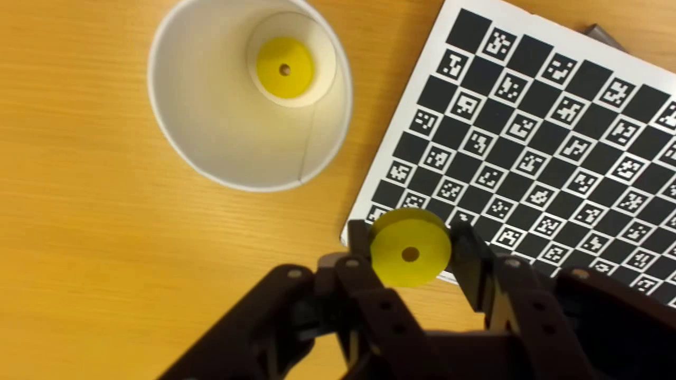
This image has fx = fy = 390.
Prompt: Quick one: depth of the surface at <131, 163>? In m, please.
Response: The camera is 0.304 m from the surface at <131, 163>.

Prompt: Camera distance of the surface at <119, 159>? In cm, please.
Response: It's 30.3 cm away.

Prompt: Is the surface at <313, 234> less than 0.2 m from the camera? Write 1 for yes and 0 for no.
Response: 0

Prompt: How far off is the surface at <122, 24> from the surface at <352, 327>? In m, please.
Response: Around 0.258 m.

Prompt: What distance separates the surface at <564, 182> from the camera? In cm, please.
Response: Approximately 27.1 cm.

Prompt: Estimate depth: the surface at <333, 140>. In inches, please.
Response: The camera is 6.9 in from the surface at <333, 140>.

